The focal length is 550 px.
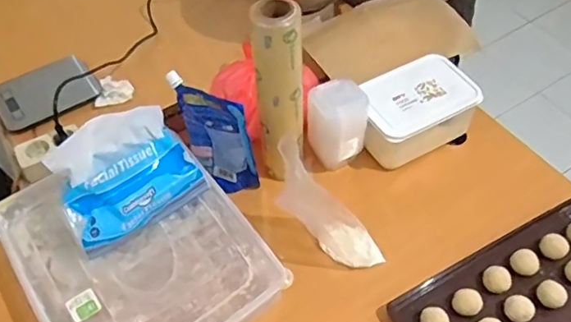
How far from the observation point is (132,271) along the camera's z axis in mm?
728

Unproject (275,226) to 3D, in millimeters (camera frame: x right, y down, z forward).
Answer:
(-16, 99, 837)

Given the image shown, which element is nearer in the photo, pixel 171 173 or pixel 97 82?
pixel 171 173

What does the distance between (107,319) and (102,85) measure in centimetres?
48.7

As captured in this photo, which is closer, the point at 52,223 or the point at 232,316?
the point at 232,316

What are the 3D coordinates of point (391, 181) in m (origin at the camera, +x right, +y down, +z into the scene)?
(0.178, 0.035, 0.920)

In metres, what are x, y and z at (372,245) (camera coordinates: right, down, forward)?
(0.126, 0.121, 0.789)

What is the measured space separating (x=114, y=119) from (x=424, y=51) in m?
0.617

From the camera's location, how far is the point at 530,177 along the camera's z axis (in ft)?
2.912

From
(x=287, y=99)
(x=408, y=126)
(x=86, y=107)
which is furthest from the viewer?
(x=86, y=107)

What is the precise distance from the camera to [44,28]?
45.55 inches

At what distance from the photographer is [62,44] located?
3.683ft

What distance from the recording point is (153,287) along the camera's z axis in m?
0.717

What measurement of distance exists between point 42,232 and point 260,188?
0.320 metres

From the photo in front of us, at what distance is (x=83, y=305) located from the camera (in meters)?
0.697

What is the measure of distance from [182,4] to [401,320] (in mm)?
818

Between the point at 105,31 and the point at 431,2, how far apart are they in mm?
661

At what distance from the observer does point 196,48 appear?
110.4 cm

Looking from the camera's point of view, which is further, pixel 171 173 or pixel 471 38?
pixel 471 38

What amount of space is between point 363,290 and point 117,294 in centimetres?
34.1

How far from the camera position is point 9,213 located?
0.783m

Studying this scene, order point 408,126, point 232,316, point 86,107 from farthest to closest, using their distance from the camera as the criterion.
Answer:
point 86,107
point 408,126
point 232,316

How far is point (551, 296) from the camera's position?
73.0cm
